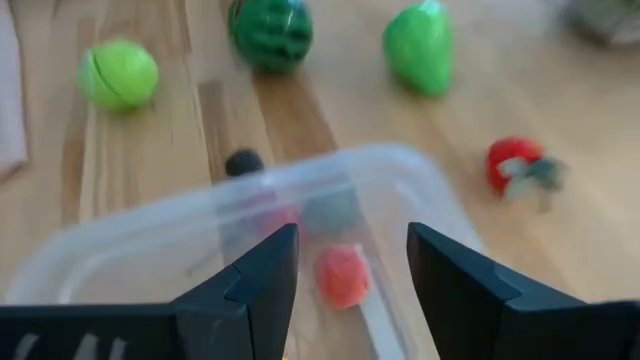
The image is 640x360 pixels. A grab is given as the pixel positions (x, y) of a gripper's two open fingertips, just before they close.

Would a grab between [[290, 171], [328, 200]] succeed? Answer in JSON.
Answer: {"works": false, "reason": "misses"}

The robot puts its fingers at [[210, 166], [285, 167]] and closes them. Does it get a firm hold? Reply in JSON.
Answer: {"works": true}

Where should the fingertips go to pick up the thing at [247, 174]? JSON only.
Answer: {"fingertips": [[200, 178], [292, 160]]}

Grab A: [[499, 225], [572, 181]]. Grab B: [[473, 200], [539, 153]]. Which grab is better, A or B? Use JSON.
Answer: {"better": "B", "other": "slips"}

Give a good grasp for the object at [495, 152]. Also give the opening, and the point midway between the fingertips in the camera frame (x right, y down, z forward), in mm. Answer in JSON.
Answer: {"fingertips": [[461, 189], [554, 159]], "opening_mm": 64, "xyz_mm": [111, -4, 197]}

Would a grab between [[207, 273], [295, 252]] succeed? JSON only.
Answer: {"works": false, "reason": "misses"}

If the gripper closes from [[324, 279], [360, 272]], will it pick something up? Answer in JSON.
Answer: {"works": false, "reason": "too_narrow"}

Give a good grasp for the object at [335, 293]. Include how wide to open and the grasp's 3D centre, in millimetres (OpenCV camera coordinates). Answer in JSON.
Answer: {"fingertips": [[299, 285], [385, 266]], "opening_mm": 48, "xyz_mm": [9, 51, 176]}

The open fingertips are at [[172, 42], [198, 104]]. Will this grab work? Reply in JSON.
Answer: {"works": false, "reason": "misses"}

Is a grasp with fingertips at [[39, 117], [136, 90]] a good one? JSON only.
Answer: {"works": false, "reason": "finger_hits_object"}

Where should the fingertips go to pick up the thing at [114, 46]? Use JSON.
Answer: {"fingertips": [[86, 103], [172, 73]]}

